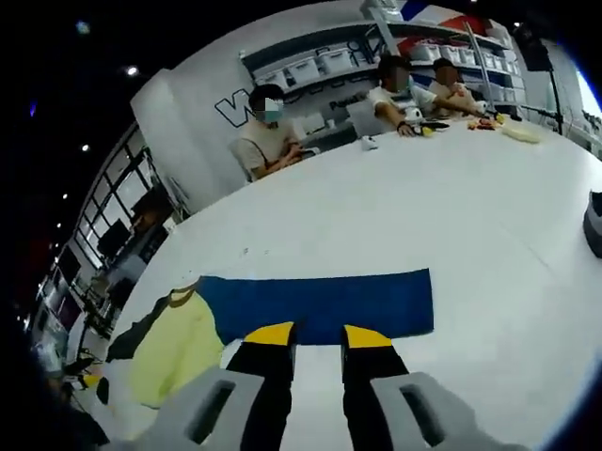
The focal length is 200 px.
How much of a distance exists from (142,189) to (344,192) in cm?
413.0

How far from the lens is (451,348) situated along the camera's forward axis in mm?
144

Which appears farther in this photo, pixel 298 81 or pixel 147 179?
pixel 147 179

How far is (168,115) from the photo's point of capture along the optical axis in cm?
168.7

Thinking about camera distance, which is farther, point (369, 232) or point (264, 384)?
point (369, 232)

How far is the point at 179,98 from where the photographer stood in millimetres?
1674

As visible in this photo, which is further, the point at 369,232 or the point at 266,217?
the point at 266,217

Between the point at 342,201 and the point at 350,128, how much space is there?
5.157 ft

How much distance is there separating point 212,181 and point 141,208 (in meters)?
1.811

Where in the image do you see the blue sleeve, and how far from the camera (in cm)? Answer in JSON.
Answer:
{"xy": [320, 305], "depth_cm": 26.0}

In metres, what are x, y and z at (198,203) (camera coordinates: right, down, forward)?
(-1.565, -0.460, 2.411)

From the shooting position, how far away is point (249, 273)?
378 mm

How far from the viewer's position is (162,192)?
2040 mm

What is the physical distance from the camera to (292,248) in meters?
0.388

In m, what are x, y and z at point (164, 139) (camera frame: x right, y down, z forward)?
(-1.925, -1.272, 1.846)

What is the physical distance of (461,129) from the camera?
582mm

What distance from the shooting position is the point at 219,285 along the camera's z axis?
37.7cm

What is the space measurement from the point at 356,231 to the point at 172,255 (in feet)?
2.379
